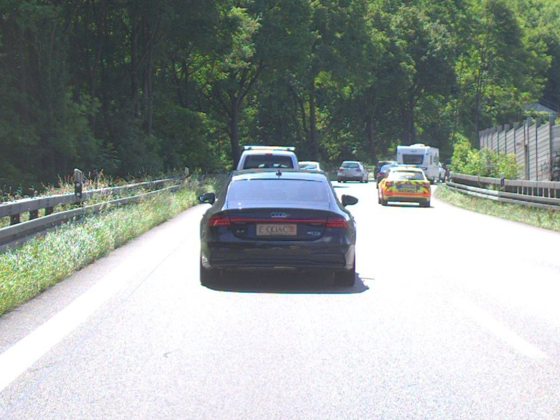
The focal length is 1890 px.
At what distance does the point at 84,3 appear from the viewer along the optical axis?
73.0m

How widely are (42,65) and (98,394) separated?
5995 centimetres

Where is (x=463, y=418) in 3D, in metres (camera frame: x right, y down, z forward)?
(1.11, 1.24, 11.40)

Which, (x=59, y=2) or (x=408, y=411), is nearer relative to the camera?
(x=408, y=411)

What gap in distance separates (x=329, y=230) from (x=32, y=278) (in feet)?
11.6

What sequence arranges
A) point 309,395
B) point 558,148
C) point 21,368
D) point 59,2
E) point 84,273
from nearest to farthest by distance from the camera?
point 309,395 < point 21,368 < point 84,273 < point 558,148 < point 59,2

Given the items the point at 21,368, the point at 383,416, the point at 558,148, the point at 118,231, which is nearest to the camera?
the point at 383,416

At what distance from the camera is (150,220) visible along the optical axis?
35.6 meters

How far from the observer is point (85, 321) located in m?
17.9

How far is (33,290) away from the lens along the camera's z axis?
63.6 feet

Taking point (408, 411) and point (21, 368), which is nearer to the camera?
point (408, 411)

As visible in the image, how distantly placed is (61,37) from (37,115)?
3287 millimetres

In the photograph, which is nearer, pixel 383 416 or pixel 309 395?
pixel 383 416

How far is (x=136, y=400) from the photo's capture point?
1213 centimetres

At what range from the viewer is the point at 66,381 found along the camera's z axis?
1322cm

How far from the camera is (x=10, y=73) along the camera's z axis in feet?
226

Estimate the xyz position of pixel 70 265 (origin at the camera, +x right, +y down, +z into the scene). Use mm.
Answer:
(-2569, 680, 23234)

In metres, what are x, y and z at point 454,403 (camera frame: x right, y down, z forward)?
(1.10, 1.22, 11.98)

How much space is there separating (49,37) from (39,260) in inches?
2044

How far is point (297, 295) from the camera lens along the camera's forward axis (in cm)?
2161

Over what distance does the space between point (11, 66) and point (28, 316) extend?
48.9 meters

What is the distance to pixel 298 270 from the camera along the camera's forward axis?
2134cm

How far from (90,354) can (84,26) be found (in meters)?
59.4
